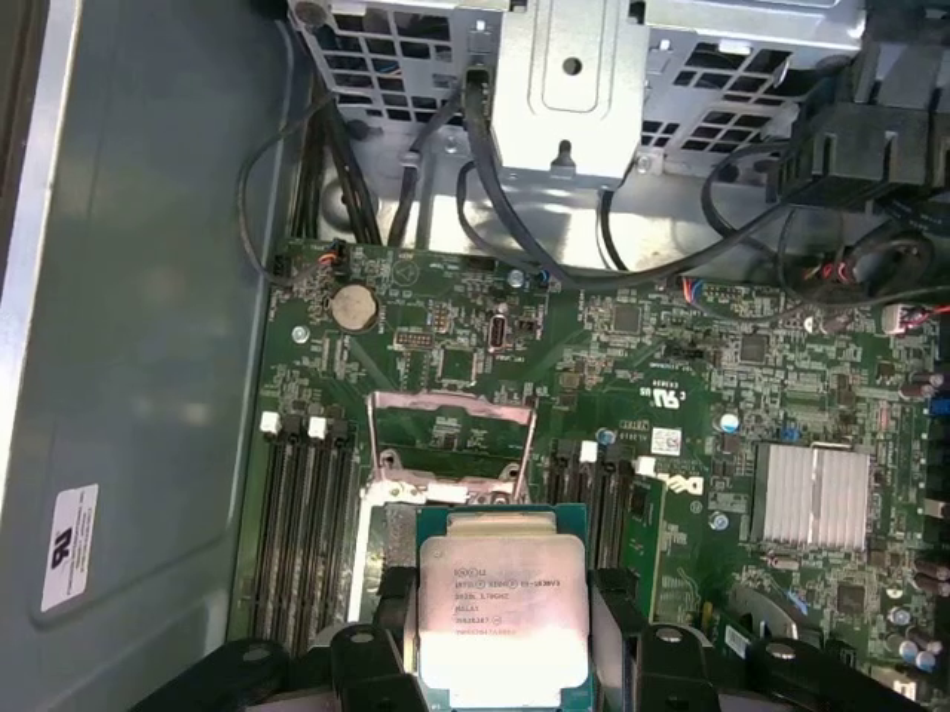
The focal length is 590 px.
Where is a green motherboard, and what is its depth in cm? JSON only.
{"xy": [680, 396], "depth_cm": 26.3}
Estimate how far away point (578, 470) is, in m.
0.256
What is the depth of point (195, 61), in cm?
18.7
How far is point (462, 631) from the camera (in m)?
0.150
